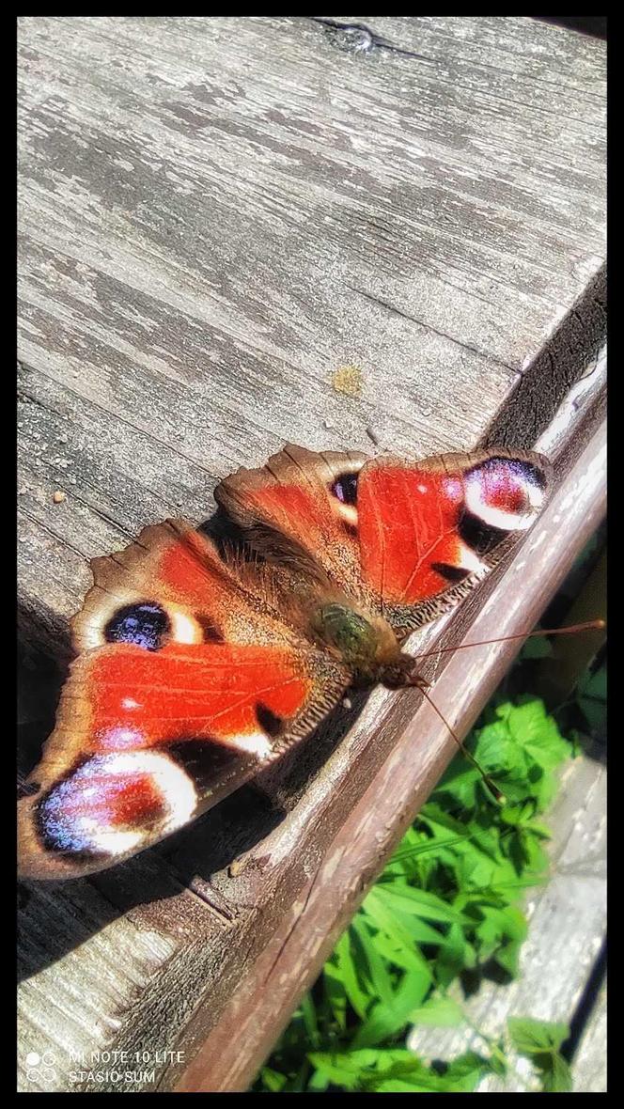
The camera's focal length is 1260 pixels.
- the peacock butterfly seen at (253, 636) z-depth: 11.4 cm.
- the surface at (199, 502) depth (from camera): 11.0 cm.
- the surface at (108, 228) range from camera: 12.4 cm.
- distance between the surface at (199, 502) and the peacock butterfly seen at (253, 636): 1.3 cm.
